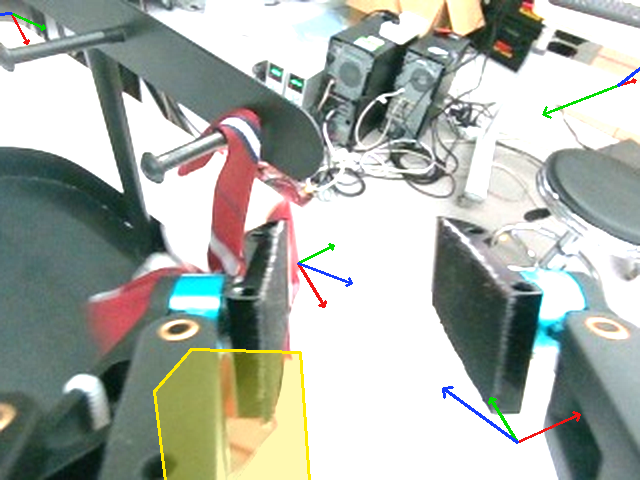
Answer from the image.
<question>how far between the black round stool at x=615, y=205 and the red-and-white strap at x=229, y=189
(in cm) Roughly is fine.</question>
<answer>Straight line: 103 cm.</answer>
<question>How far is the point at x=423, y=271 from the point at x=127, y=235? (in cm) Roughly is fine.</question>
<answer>Around 108 cm, point to point.</answer>
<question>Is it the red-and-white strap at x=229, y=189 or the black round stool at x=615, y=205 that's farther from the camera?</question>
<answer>It would be the black round stool.</answer>
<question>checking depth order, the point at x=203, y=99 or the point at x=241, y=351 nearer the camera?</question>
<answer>Looks like the point at x=241, y=351.</answer>
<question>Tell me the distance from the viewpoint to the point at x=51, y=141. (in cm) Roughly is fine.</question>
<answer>I'd estimate 37 cm.</answer>
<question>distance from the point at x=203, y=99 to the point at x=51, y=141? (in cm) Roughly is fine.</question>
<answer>It's about 31 cm.</answer>
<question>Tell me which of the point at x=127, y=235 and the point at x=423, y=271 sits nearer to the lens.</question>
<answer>The point at x=127, y=235, by the look of it.</answer>
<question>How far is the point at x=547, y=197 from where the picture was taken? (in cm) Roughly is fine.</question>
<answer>The camera is 94 cm from the point at x=547, y=197.</answer>
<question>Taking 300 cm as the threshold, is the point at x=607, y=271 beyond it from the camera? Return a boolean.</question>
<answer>False</answer>
